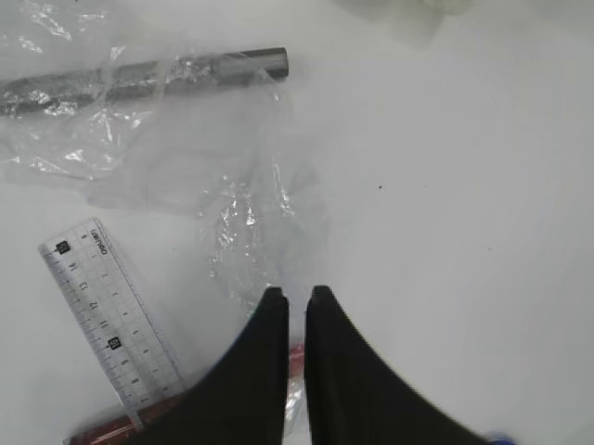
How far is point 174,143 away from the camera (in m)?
0.209

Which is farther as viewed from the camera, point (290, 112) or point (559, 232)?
point (559, 232)

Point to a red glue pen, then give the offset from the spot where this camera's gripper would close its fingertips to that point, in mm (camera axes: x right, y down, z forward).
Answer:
[121, 428], offset (-84, 81, 98)

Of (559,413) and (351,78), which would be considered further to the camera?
(559,413)

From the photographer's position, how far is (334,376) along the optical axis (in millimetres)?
77

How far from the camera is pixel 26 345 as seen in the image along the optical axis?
216mm

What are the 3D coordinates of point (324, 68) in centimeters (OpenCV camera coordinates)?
(1.2, -6.4, 21.2)

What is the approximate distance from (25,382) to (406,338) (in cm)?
18.7

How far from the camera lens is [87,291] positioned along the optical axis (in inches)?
8.35

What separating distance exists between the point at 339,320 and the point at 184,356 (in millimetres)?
149

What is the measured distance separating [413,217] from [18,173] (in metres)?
0.185

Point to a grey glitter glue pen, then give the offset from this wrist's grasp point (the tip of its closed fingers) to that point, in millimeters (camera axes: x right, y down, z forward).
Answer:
[139,74], offset (-67, -81, 75)

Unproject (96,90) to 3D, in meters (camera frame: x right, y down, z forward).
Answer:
(-0.086, -0.049, 0.195)

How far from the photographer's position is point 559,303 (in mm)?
242

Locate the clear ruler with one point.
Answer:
(111,315)

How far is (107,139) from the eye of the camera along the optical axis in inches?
8.11

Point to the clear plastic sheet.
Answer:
(223, 185)

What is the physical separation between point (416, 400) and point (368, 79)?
171mm

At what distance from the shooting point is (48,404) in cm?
22.1

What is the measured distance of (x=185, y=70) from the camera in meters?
0.203

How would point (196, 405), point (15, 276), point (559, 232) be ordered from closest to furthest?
1. point (196, 405)
2. point (15, 276)
3. point (559, 232)
